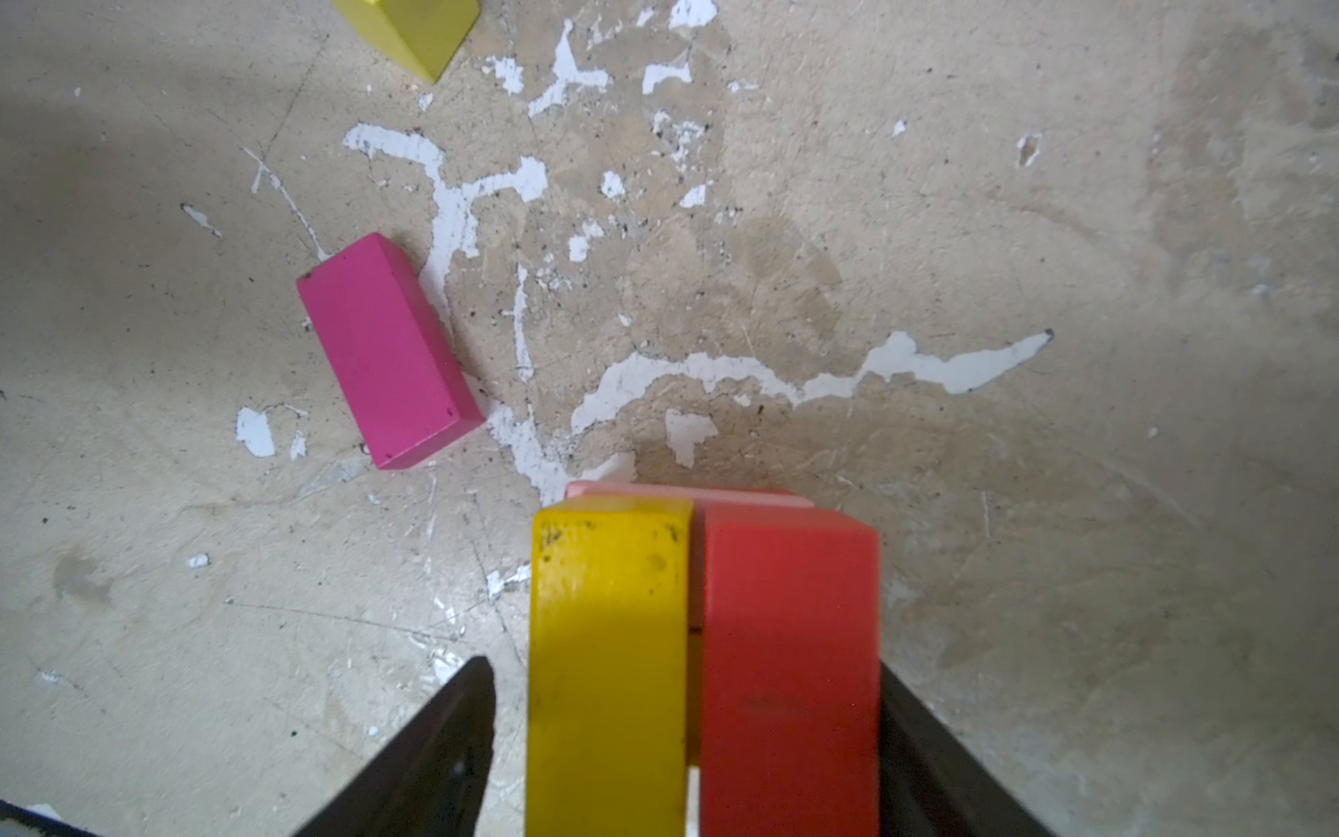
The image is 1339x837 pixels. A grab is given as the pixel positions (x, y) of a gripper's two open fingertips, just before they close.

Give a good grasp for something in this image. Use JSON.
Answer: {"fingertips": [[332, 398], [472, 313]]}

